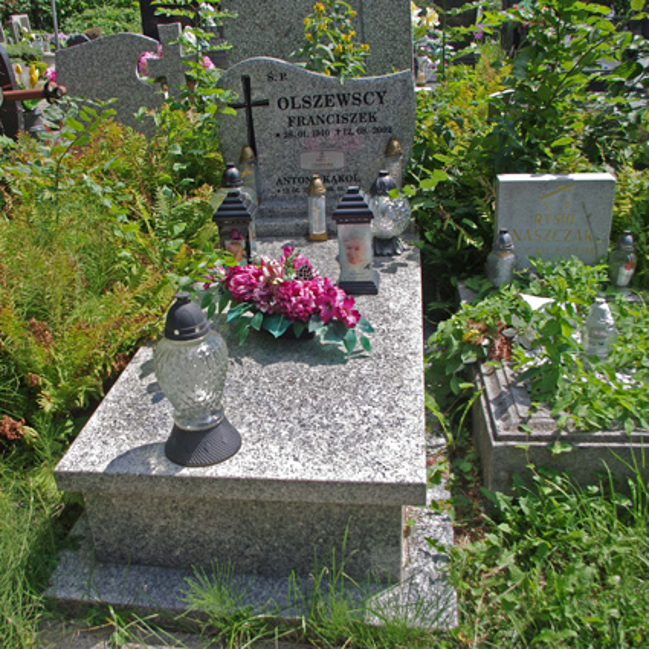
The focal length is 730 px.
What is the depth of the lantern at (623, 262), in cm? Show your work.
Endpoints: (623, 231), (623, 288)
True span ≈ 21.1 cm
Apparent span = 288 - 231 = 57 px
Depth = focal length × true span / apparent span = 730 × 21.1 / 57 = 270.2 cm
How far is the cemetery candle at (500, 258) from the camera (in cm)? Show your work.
Endpoints: (507, 229), (496, 287)
True span ≈ 22.7 cm
Apparent span = √((507 - 496)² + (287 - 229)²) = 59 px
Depth = focal length × true span / apparent span = 730 × 22.7 / 59 = 280.9 cm
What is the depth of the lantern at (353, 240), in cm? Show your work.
Endpoints: (350, 186), (359, 295)
True span ≈ 37.2 cm
Apparent span = √((359 - 350)² + (295 - 186)²) = 109 px
Depth = focal length × true span / apparent span = 730 × 37.2 / 109 = 249.1 cm
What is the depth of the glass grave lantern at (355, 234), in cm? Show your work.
Endpoints: (350, 186), (359, 295)
True span ≈ 37.2 cm
Apparent span = √((359 - 350)² + (295 - 186)²) = 109 px
Depth = focal length × true span / apparent span = 730 × 37.2 / 109 = 249.1 cm
